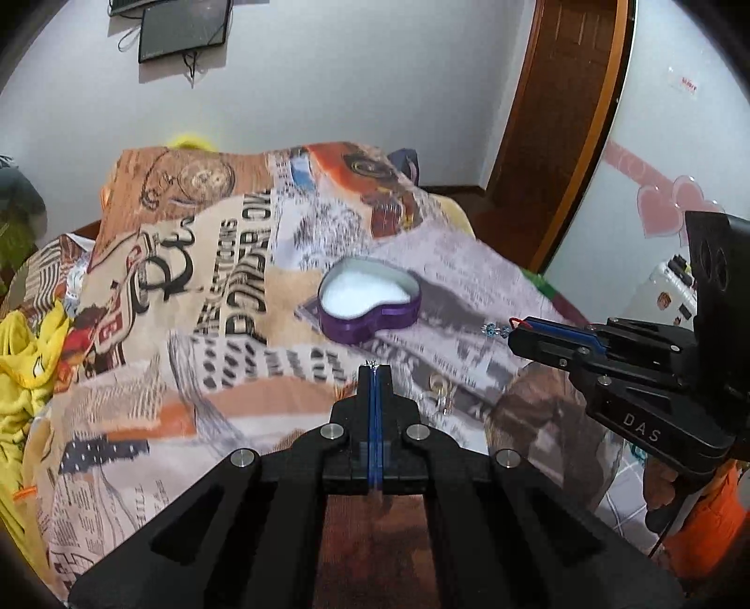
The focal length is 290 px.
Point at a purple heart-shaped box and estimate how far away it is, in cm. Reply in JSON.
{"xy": [384, 315], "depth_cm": 26.7}
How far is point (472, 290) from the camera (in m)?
0.339
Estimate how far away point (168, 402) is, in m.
0.144
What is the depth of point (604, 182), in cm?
83.1
